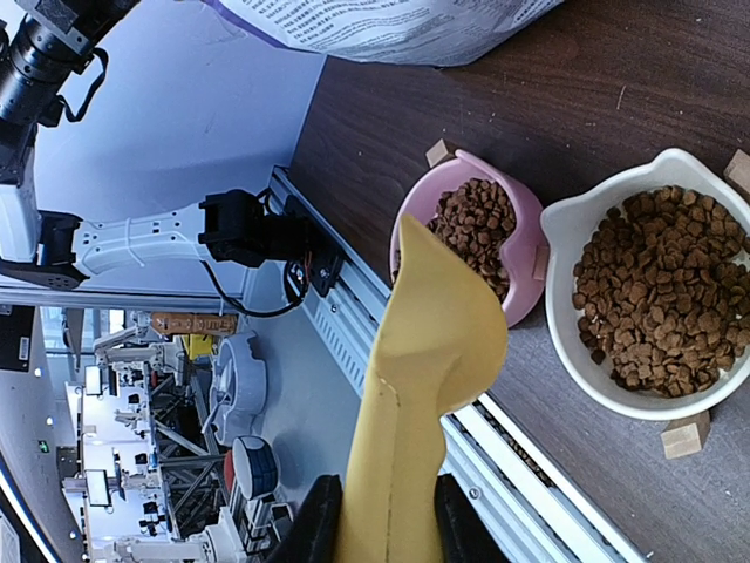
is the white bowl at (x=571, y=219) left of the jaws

No

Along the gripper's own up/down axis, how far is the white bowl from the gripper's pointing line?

Up 3.7 cm

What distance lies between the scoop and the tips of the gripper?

4.6 cm

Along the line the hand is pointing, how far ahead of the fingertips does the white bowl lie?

13.0 cm

